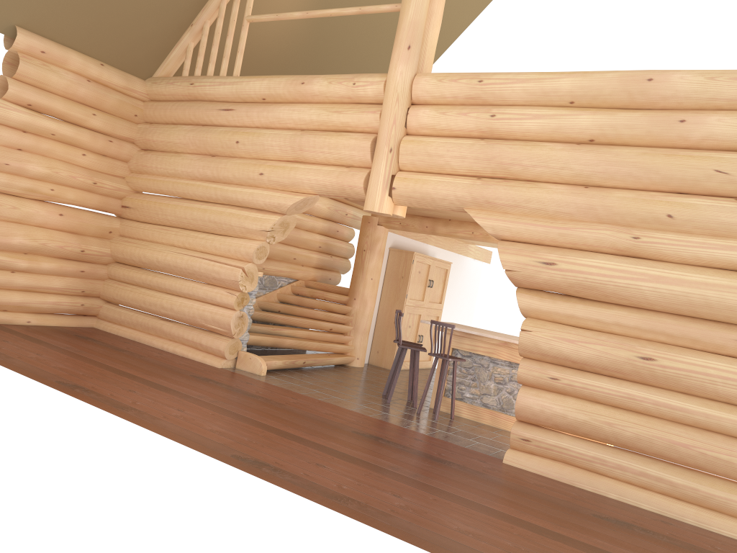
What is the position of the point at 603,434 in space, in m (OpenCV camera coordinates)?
(2.44, 1.64, 6.62)

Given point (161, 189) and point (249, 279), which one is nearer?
point (249, 279)

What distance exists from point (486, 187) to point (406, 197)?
3.64ft

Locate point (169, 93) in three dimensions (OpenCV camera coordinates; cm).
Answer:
(-338, -311, 1084)

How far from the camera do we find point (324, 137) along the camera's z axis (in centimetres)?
894

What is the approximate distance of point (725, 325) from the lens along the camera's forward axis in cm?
628

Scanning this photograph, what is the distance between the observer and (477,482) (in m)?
6.12

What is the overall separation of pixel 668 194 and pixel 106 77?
28.5 feet

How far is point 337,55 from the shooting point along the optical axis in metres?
13.2

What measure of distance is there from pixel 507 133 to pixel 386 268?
5.75 metres

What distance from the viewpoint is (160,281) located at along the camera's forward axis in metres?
10.4

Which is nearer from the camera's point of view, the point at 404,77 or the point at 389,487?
the point at 389,487

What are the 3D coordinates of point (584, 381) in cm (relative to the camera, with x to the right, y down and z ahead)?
(229, 111, 679)

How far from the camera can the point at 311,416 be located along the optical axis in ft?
24.7

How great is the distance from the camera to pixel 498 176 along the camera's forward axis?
25.2 feet

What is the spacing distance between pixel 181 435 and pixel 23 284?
5639 millimetres

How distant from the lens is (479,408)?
29.9 feet

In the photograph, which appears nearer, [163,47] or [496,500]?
[496,500]

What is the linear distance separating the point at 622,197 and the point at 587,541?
3539mm

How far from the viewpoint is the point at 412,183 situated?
8115 mm

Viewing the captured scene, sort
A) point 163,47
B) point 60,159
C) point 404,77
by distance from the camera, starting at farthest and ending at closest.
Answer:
point 163,47 → point 60,159 → point 404,77

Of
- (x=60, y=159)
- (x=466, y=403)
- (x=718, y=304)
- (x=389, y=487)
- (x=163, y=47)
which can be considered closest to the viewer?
(x=389, y=487)

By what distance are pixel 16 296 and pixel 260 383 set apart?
421cm
